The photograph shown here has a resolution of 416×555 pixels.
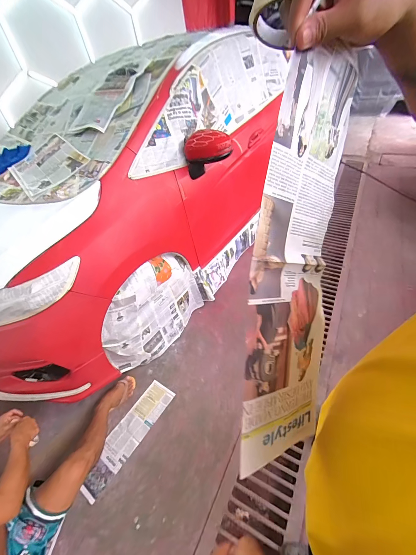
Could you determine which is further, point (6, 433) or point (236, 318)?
point (236, 318)

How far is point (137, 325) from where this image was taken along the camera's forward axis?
137.4 cm

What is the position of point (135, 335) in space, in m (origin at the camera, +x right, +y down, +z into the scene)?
(-0.390, 0.310, 1.381)

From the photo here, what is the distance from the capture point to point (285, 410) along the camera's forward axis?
36.1cm

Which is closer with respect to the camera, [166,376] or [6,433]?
[6,433]

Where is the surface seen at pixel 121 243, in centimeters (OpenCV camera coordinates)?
(-50.0, -19.5, 147.9)

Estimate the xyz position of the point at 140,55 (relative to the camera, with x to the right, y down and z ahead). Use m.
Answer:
(-0.528, -1.735, 2.004)

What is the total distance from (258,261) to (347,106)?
244 millimetres

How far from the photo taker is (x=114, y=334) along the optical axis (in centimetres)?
127.6

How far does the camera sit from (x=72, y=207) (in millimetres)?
1153

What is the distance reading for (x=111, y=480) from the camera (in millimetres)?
1155

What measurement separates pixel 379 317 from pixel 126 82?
2119 millimetres

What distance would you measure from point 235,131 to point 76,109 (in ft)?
3.57

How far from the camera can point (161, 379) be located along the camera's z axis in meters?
1.48

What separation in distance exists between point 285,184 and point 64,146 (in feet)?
5.40

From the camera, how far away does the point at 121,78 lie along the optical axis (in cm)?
158.2

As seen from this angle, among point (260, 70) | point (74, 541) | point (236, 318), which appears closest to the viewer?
point (74, 541)

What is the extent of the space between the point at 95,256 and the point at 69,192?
0.39 metres

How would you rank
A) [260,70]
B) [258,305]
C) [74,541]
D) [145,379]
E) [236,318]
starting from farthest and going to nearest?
[260,70], [236,318], [145,379], [74,541], [258,305]

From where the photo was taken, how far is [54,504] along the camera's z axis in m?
0.93

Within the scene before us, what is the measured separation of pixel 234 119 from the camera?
187.7 cm

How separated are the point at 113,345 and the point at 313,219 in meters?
1.20

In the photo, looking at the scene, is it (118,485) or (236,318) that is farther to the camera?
(236,318)
